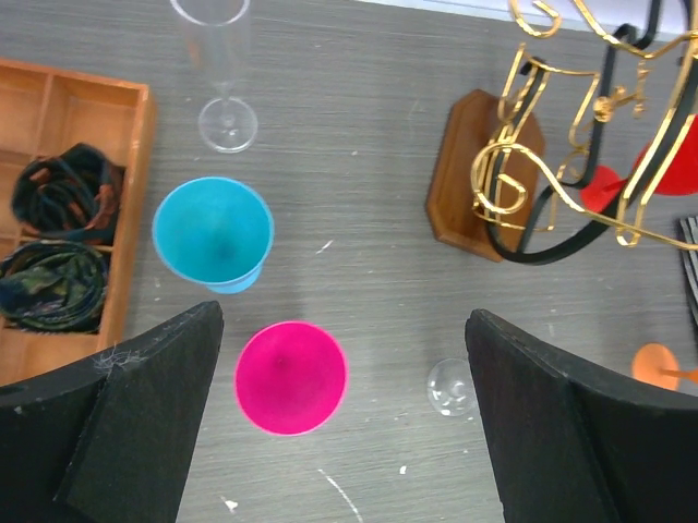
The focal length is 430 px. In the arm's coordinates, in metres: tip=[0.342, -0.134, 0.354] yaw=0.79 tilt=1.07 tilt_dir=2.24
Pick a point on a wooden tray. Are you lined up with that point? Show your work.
Wooden tray: at (55, 109)
Spot straight below the gripper: (294, 327)
Error right in the picture ≈ -0.237 m
Error up in the picture ≈ 0.217 m
Picture right, in the arm's axes = (cos(yaw), sin(yaw)) = (cos(0.79), sin(0.79)) = (0.704, 0.710)
Picture up, in the arm's axes = (-sin(yaw), cos(yaw)) = (-0.710, 0.704)
Move = error right · picture right + error up · picture up = -0.237 · (0.704, 0.710) + 0.217 · (-0.710, 0.704) = (-0.321, -0.016) m
New position = tip + move = (0.342, -0.134) + (-0.321, -0.016) = (0.021, -0.150) m
Distance to move = √((-0.321)² + (-0.016)²) = 0.321 m
Lined up (within 0.02 m)? 0.321 ≥ 0.02, so no
